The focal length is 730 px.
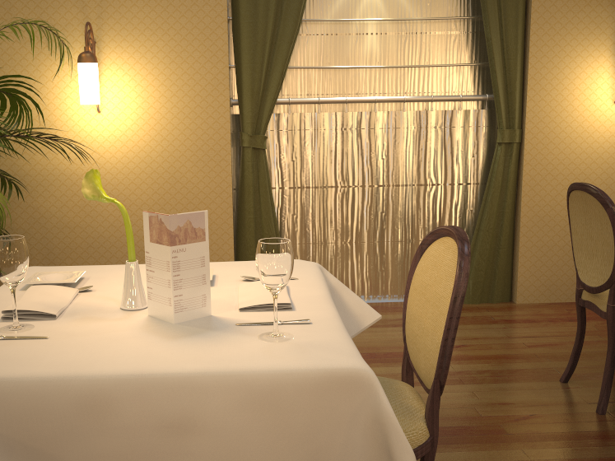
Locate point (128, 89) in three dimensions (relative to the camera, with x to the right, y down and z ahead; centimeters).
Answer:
(-109, -86, 440)

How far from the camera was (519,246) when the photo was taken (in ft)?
15.7

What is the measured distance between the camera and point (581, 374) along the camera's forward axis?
3559mm

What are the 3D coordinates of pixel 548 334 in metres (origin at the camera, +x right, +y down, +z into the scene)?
(1.36, 0.59, 4.19)

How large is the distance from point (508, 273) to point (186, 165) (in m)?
2.21

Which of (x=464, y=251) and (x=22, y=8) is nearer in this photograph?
(x=464, y=251)

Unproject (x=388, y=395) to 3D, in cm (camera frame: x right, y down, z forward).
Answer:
(22, 46, 202)

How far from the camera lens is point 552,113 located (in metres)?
4.67

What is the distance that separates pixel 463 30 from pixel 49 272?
11.1ft

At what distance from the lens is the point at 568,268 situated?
4851 mm

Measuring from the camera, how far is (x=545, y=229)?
189 inches

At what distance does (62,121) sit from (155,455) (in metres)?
3.35

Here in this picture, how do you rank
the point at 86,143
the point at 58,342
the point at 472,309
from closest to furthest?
the point at 58,342, the point at 86,143, the point at 472,309

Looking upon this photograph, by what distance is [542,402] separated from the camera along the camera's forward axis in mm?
3220

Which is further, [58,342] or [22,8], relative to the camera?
[22,8]

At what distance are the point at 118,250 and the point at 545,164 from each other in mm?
2751

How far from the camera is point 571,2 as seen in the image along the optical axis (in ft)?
15.0

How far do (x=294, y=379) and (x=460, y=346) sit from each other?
105 inches

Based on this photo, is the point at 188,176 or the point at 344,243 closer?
the point at 188,176

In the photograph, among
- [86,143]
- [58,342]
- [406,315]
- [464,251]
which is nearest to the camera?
[58,342]

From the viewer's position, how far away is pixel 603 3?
460cm

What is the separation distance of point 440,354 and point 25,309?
1.06 metres

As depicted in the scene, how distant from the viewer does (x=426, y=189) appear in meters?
4.86
